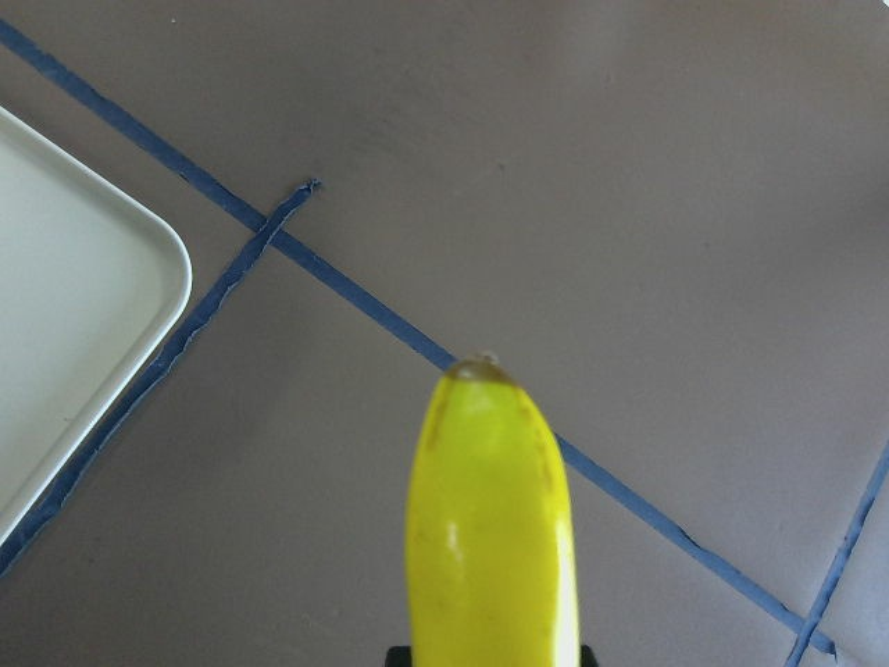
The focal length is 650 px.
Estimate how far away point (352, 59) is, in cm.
35.0
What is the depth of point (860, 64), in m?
0.447
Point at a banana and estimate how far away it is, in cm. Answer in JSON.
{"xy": [489, 541], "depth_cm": 13.6}
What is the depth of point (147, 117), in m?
0.320
